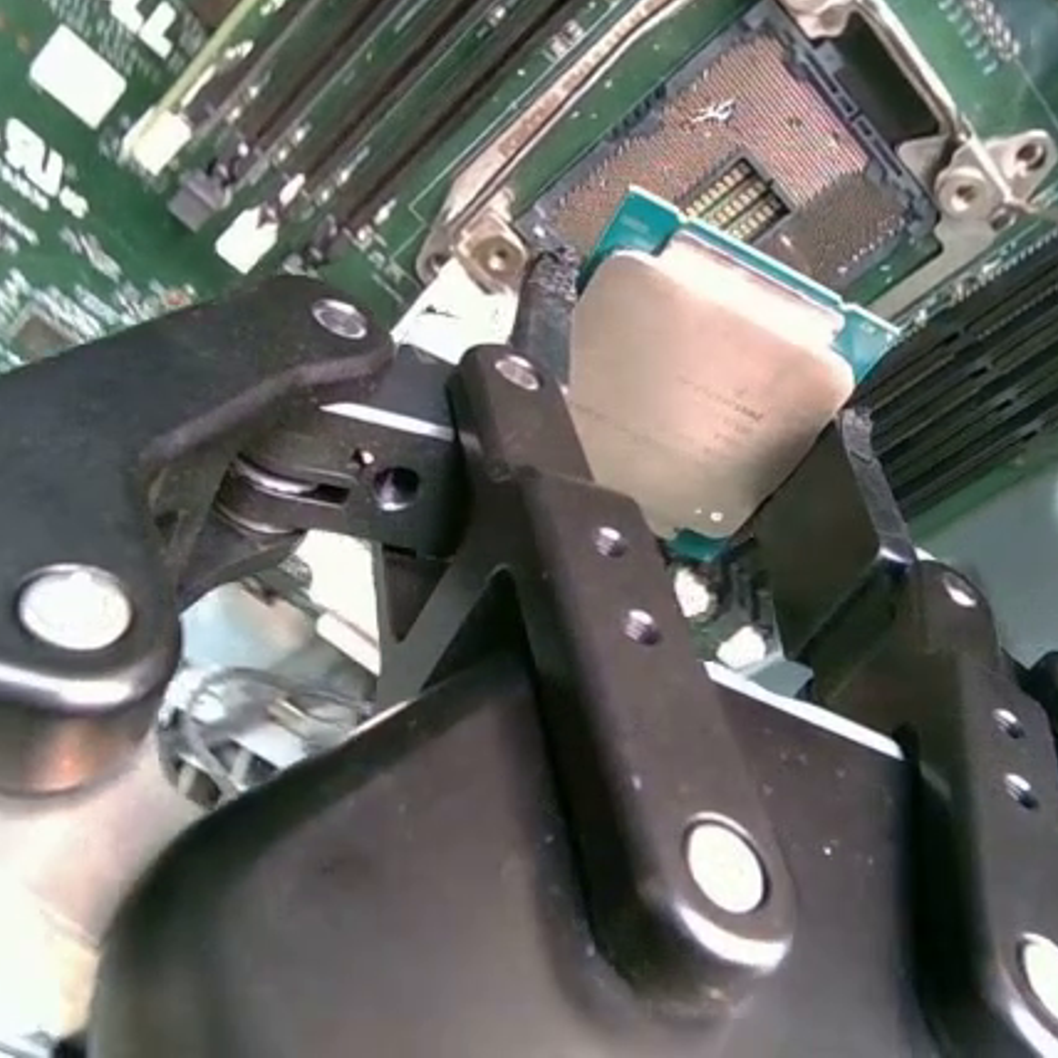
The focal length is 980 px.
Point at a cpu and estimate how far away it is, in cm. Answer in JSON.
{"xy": [727, 362], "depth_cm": 14.4}
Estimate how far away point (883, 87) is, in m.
0.166
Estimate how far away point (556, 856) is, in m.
0.064
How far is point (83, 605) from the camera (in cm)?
6.0
